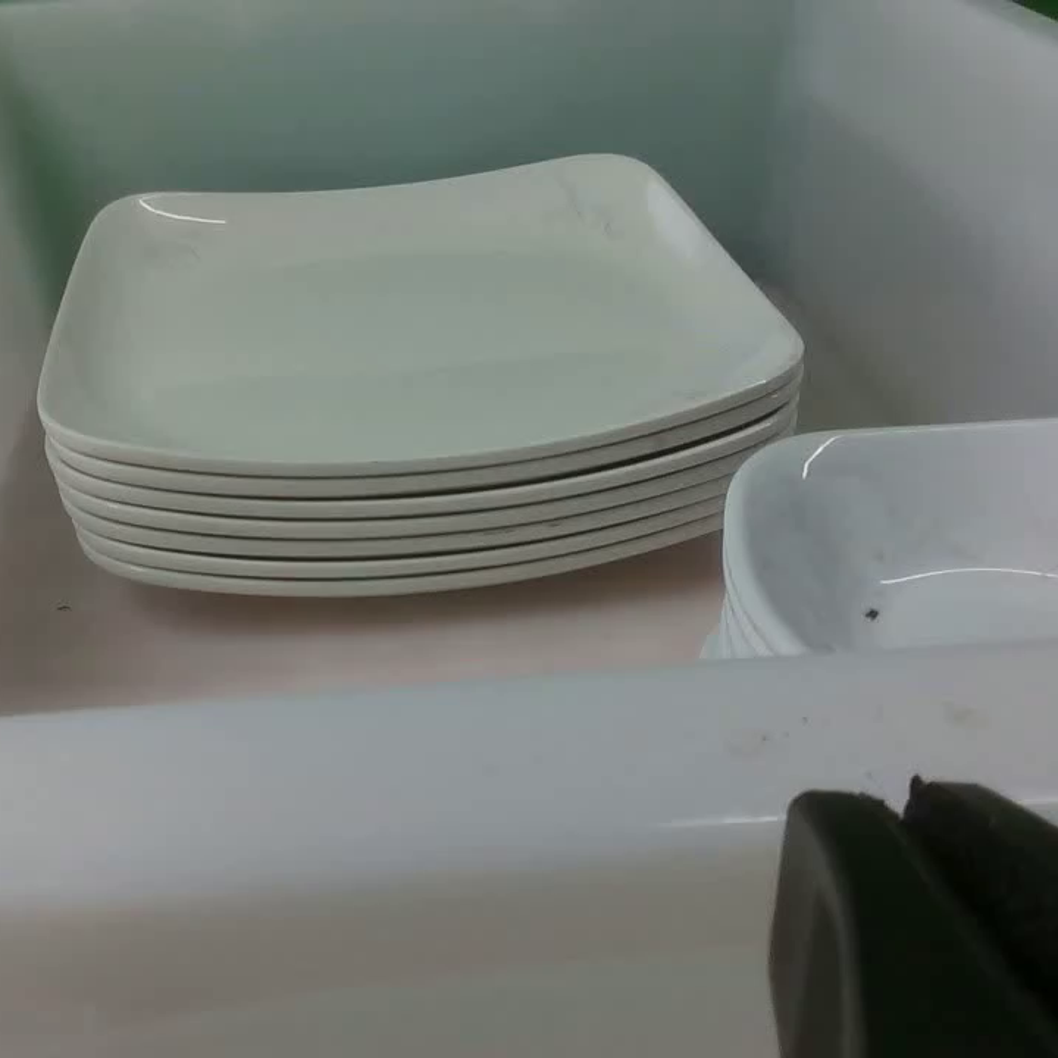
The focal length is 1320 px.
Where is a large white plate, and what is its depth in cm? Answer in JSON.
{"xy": [497, 318], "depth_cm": 47.1}
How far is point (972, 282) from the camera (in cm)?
43.0
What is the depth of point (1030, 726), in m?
0.144
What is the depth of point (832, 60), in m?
0.525
